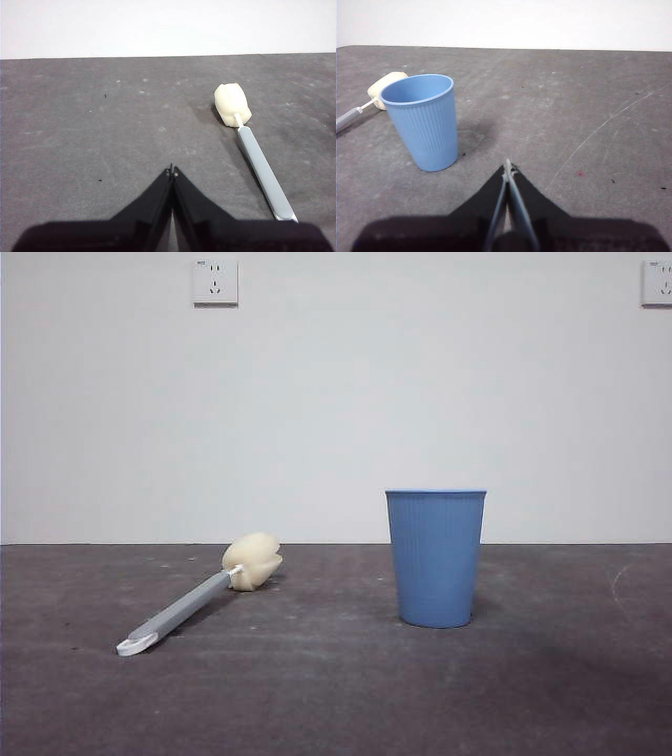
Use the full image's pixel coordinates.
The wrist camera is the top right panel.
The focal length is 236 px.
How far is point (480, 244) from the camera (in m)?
0.060
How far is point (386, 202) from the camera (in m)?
0.272
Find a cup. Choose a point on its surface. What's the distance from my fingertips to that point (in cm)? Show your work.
Where the fingertips would meet: at (508, 170), depth ≈ 13.4 cm
Cup: at (425, 123), depth ≈ 26.3 cm
Ahead = object depth - fingertip depth = 26.3 - 13.4 = 12.9 cm
Right of the fingertips ≈ -9.1 cm
Down from the fingertips ≈ -2.8 cm
Total distance = sqrt(ahead^2 + right^2 + down^2) = sqrt(12.9^2 + (-9.1)^2 + (-2.8)^2) = 16.0 cm
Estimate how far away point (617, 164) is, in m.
0.298
